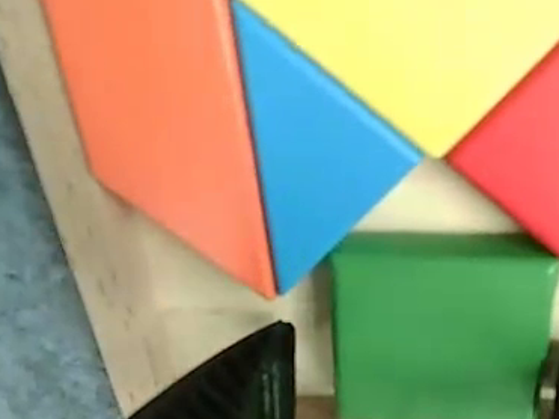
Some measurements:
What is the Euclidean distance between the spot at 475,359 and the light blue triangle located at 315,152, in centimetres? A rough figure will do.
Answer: 4
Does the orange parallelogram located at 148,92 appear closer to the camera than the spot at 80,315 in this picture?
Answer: yep
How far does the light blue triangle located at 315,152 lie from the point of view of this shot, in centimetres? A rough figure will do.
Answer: 10
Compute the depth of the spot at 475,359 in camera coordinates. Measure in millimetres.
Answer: 107
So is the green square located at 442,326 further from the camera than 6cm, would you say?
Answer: yep
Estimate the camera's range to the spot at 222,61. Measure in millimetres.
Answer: 92
